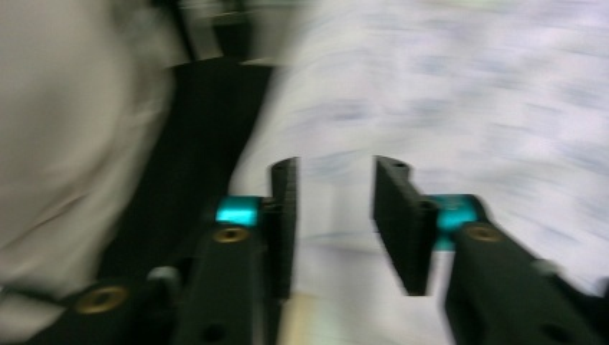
Q1. Work out how far the spot at column 338, row 259 is from the camera's viewpoint. Answer in a sentence.
A1. From the lens, the spot at column 338, row 259 is about 20.6 centimetres away.

Q2. How far into the scene is the spot at column 397, row 299, counting from the camera? Answer in a sentence.
A2. From where the picture was taken, the spot at column 397, row 299 is about 19.0 centimetres away.

Q3. Determine the distance from the spot at column 398, row 49 to the spot at column 283, row 114. Answer in a sentence.
A3. The direct distance between the spot at column 398, row 49 and the spot at column 283, row 114 works out to 12.7 centimetres.

Q4. For this image, determine the depth of the spot at column 398, row 49. Answer in a sentence.
A4. The spot at column 398, row 49 has a depth from the camera of 29.3 centimetres.

Q5. Out of the spot at column 23, row 214 and the spot at column 585, row 183, which is closer in? Answer in a sentence.
A5. In the comparison between the spot at column 23, row 214 and the spot at column 585, row 183, the closer to the camera is the spot at column 585, row 183.

Q6. The spot at column 23, row 214 from the spot at column 585, row 183, distance? Answer in a sentence.
A6. In the real scene, the spot at column 23, row 214 and the spot at column 585, row 183 are separated by 45.9 centimetres, point to point.

Q7. Estimate, in the real 3D scene, the distance from the spot at column 425, row 32 to the spot at column 397, row 299. Answer in a sentence.
A7. The vector from the spot at column 425, row 32 to the spot at column 397, row 299 has a length of 24.8 centimetres.

Q8. What depth would a depth sensor at the camera report for the spot at column 425, row 32? Answer in a sentence.
A8. The spot at column 425, row 32 appears at a camera distance of 30.1 centimetres.

